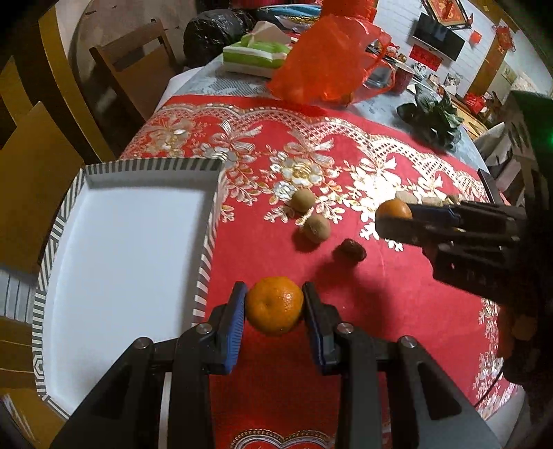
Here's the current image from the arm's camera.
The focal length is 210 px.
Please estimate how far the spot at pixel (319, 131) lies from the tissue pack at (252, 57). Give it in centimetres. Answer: 24.6 cm
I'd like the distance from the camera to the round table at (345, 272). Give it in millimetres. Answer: 204 mm
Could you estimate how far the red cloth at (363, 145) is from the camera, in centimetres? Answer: 29.2 cm
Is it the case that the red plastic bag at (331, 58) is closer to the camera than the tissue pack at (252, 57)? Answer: yes
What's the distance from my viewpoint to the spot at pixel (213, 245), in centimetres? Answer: 19.7 cm
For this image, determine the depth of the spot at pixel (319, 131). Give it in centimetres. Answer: 29.4 cm
